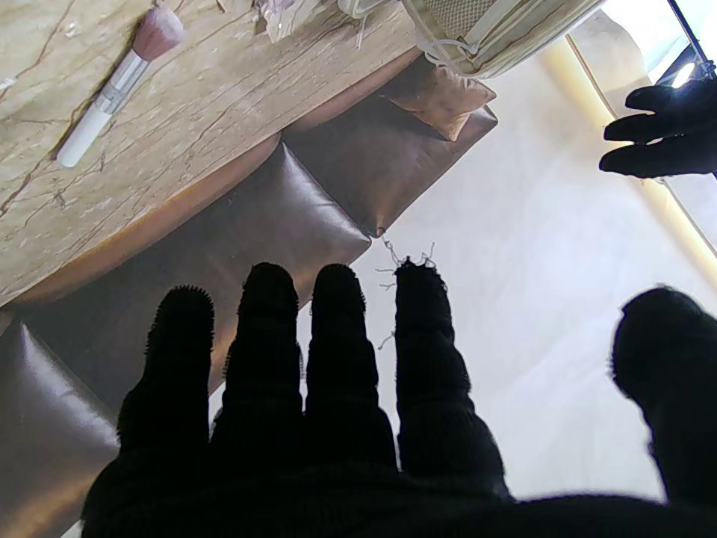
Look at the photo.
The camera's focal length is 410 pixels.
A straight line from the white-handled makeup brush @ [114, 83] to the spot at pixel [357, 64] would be 43.8 centimeters long.
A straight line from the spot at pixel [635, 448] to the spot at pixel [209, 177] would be 79.6 centimeters long.
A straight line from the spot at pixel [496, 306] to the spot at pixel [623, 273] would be 32.9 centimeters long.
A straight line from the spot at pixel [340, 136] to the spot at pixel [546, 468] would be 59.1 centimeters long.
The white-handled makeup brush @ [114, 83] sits 20.6 centimeters from the camera.
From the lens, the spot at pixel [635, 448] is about 70.6 centimeters away.
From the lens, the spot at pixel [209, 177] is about 53.6 centimeters away.
